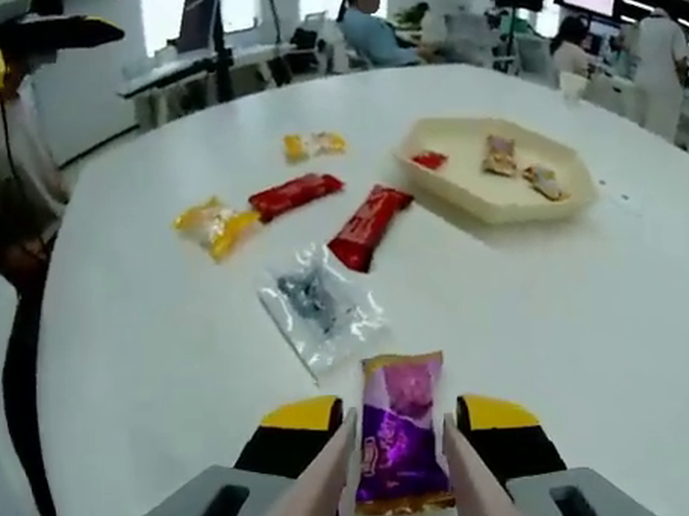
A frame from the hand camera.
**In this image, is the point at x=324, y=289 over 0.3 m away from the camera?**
No.

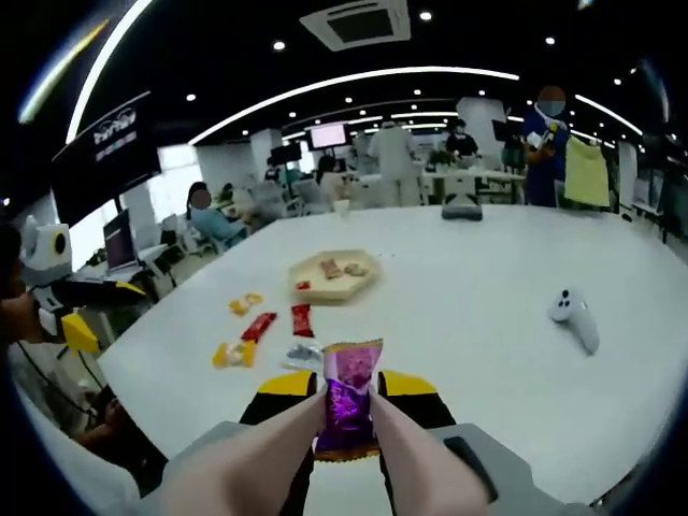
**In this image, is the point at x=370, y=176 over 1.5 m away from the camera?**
Yes.

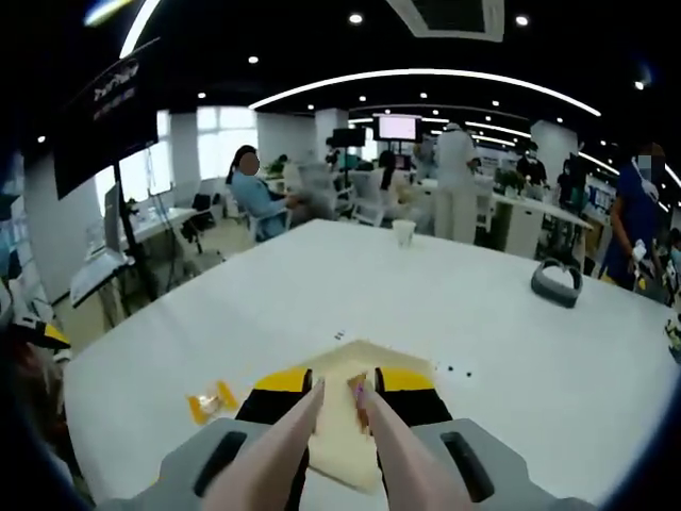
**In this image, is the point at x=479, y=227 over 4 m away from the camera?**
No.

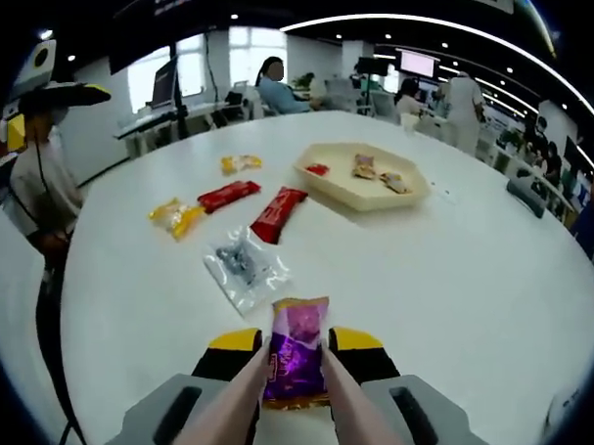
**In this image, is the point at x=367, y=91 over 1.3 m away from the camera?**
Yes.

